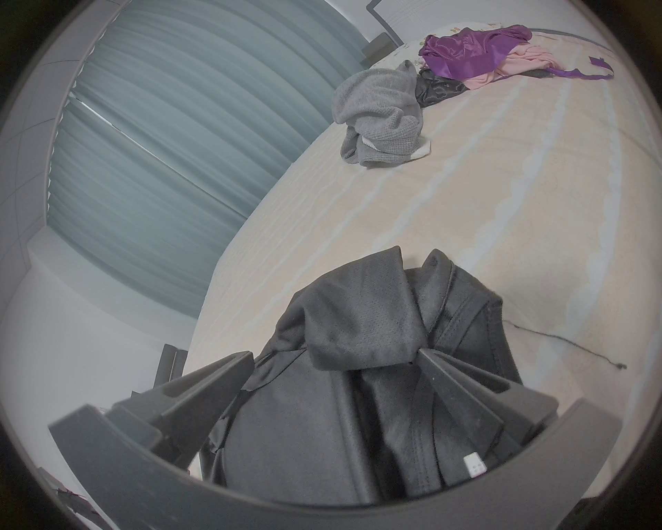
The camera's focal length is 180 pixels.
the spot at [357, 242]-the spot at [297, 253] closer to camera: spot at [357, 242]
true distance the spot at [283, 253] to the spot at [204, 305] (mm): 790
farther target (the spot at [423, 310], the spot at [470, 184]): spot at [470, 184]
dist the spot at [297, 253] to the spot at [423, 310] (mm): 223
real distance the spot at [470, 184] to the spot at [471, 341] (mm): 132
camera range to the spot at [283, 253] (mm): 330
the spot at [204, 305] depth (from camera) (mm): 814
